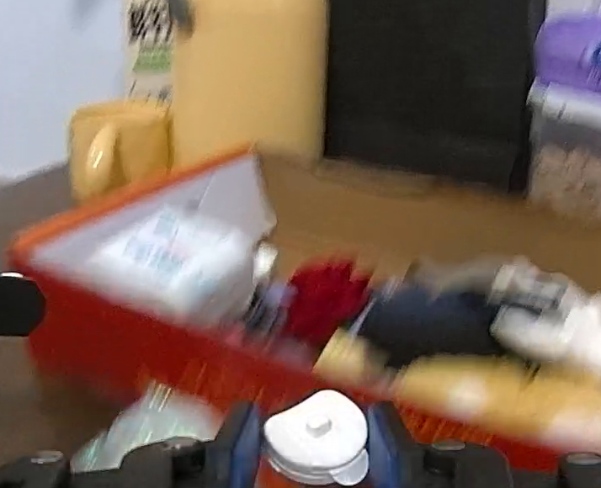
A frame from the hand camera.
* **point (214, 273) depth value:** 28.3 centimeters.
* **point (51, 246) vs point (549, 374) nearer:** Point (549, 374).
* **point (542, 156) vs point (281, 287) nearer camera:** Point (281, 287).
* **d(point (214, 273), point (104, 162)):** 24.9 centimeters.
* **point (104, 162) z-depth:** 48.6 centimeters.
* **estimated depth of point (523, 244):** 38.7 centimeters.
